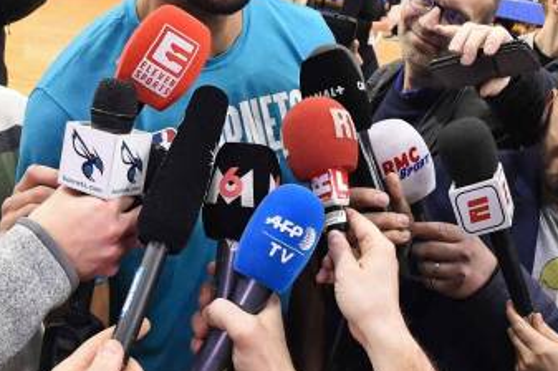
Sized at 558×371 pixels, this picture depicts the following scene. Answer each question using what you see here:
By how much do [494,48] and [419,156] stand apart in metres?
0.44

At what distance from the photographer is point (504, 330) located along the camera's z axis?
4.83 feet

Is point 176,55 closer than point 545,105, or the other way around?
point 176,55

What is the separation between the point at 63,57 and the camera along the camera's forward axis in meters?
1.62

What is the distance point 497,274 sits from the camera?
4.76ft

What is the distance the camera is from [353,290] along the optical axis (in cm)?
114

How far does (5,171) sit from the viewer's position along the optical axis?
1955 mm

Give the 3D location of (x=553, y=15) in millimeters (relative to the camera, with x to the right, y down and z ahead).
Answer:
(1051, -658, 3567)

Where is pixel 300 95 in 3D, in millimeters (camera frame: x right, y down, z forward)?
(37, -161, 1602)

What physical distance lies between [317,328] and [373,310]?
1.04 ft

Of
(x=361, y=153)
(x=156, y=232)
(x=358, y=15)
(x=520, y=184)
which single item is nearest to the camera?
(x=156, y=232)

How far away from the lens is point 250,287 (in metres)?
1.13

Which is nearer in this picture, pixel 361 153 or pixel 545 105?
pixel 361 153

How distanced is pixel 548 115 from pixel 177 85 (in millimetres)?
1022

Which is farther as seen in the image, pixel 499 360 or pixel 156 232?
pixel 499 360

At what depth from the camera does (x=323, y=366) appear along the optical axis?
147 centimetres

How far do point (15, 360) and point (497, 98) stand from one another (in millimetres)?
1165

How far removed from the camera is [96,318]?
4.40 ft

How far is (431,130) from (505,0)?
332 inches

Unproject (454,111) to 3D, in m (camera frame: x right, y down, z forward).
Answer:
(0.39, -0.17, 2.08)

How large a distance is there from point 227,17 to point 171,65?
389mm

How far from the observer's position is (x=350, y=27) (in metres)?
3.30

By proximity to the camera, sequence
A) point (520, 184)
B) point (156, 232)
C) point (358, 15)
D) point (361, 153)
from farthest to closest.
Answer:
1. point (358, 15)
2. point (520, 184)
3. point (361, 153)
4. point (156, 232)
